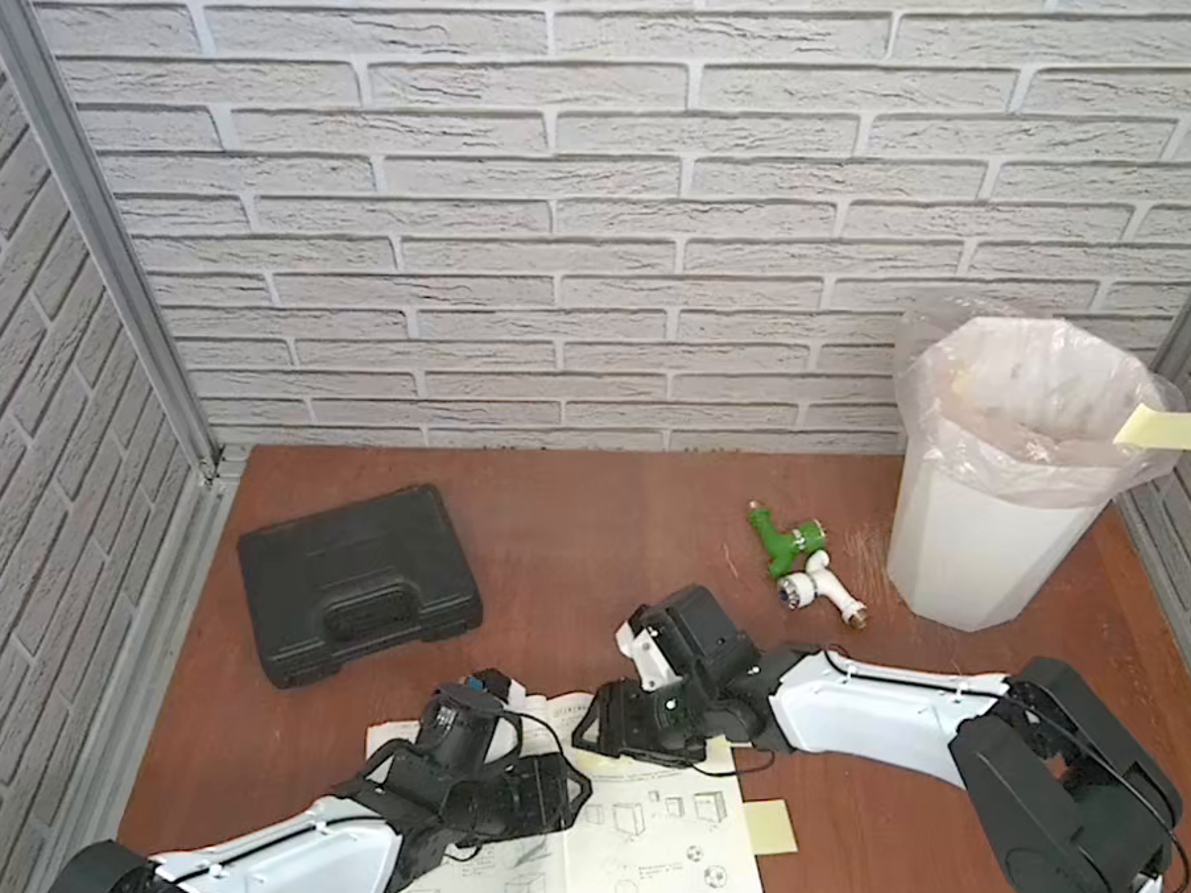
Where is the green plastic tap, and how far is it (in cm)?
(786, 552), 111.3 cm
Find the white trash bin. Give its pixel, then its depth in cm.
(999, 474), 84.5 cm
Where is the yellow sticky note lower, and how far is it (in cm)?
(769, 823), 90.9 cm
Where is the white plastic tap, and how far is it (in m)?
(797, 590), 1.052 m
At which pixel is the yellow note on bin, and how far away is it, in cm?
(1150, 429), 88.3 cm
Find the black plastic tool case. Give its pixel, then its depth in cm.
(325, 588), 102.3 cm
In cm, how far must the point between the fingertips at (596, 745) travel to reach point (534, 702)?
8.4
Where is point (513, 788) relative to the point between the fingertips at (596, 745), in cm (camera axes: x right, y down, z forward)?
-6.8, 0.9, -13.2
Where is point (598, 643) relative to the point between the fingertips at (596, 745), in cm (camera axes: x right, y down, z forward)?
-0.1, -8.9, 11.9
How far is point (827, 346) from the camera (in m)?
1.133
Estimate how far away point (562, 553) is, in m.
1.132
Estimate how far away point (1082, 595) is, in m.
1.099
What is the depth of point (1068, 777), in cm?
56.8
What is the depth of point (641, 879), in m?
0.874
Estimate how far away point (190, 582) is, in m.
1.121
